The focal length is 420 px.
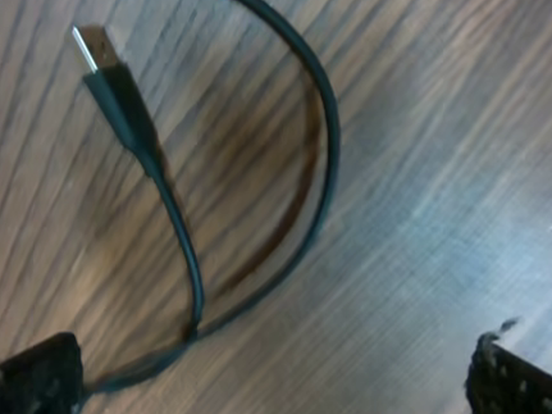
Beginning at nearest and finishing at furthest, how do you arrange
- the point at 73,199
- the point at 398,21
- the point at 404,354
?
the point at 398,21 → the point at 73,199 → the point at 404,354

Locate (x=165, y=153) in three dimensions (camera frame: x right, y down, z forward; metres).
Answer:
(-0.039, -0.019, 0.146)

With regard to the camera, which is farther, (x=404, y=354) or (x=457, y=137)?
(x=404, y=354)

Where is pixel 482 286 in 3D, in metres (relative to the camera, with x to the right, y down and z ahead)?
(0.083, 0.032, 0.164)

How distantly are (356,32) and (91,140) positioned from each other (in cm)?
9.6

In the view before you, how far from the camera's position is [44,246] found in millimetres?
158

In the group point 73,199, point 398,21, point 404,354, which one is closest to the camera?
point 398,21

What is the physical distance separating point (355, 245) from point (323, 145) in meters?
0.041

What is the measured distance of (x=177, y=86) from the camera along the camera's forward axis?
0.139 meters

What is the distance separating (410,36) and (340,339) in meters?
0.118

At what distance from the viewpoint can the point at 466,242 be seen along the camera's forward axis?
15.8 centimetres

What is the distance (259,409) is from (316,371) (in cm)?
3.3

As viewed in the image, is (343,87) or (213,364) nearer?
(343,87)

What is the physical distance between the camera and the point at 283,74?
137 mm

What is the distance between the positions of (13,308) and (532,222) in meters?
0.206

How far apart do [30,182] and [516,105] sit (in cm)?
17.3

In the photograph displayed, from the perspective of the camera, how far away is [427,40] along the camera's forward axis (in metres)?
0.134

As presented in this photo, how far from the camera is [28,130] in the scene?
0.143 metres

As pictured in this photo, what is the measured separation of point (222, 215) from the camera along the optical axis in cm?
15.4

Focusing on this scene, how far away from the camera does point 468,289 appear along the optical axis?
0.165m

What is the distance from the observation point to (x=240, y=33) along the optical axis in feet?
0.437

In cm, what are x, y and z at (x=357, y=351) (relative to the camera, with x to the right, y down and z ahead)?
(3.5, 6.1, 17.5)

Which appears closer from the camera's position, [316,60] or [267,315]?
[316,60]
